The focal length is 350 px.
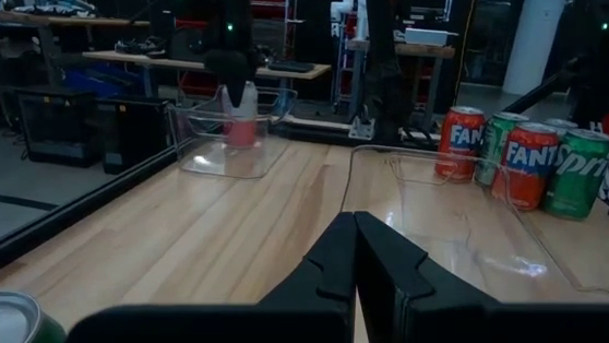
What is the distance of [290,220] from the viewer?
0.465m

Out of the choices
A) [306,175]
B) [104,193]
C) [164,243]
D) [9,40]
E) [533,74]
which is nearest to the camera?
[164,243]

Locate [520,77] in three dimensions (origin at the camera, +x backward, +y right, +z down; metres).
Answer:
(-4.007, 2.527, -1.106)

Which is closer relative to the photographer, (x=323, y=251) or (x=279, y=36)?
(x=323, y=251)

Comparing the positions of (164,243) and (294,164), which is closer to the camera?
(164,243)

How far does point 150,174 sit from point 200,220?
0.173 meters

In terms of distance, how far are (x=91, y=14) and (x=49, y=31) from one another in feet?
1.657

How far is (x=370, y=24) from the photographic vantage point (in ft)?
2.151

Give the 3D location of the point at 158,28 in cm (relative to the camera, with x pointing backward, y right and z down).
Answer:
(-358.3, -146.5, -143.5)

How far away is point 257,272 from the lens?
14.41 inches

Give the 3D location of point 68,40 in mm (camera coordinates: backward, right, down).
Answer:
(-3293, -2171, -1200)

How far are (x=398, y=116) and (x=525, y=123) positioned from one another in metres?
0.248

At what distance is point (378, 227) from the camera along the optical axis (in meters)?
0.091

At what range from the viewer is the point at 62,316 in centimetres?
30.2

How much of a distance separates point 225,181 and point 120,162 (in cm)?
238.6

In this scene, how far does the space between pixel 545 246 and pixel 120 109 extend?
2615 mm

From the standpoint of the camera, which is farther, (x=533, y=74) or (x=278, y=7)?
(x=533, y=74)

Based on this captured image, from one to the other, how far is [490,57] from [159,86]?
12.032 ft

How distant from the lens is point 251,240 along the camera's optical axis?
1.372ft

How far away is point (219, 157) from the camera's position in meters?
0.623

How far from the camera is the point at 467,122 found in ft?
1.842

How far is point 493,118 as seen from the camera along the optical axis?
55.8 centimetres

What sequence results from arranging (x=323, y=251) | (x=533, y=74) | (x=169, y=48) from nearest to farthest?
(x=323, y=251) < (x=169, y=48) < (x=533, y=74)
